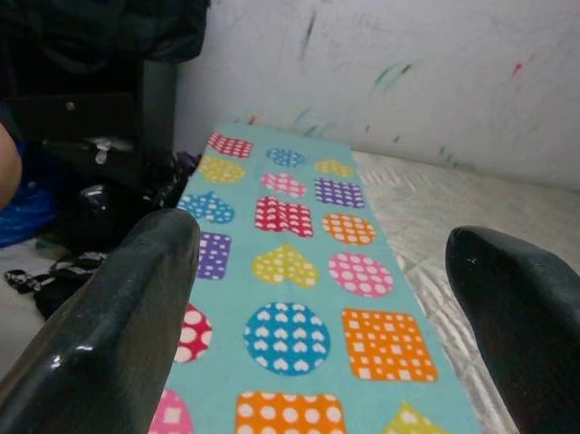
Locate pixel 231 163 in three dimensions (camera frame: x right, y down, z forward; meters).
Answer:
(-0.161, -0.148, 1.080)

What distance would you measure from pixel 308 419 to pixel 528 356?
1.600 ft

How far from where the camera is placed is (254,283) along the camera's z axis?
0.700 meters

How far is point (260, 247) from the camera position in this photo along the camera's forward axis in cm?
79.6

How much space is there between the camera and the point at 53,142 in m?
1.024

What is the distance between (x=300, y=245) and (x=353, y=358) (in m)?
0.291

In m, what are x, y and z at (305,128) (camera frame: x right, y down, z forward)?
(0.058, -0.328, 1.431)

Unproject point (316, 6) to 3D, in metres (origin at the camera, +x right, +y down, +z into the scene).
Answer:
(0.087, -0.679, 1.238)

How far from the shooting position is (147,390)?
7.1 cm

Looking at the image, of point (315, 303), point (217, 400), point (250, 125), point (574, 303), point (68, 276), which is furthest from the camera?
point (250, 125)

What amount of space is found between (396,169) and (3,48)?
115.5cm

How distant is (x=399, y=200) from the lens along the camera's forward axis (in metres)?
1.144

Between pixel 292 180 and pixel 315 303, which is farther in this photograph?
pixel 292 180

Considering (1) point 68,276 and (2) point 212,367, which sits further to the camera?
(1) point 68,276

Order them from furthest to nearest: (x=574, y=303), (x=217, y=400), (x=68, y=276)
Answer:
(x=68, y=276), (x=217, y=400), (x=574, y=303)

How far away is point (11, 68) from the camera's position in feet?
3.104

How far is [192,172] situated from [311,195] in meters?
0.367

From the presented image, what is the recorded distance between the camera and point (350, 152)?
138.3 centimetres

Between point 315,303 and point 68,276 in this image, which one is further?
point 68,276

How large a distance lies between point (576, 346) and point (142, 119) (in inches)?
42.77

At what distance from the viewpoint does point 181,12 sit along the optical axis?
90.3 centimetres

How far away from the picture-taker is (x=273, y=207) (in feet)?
3.079
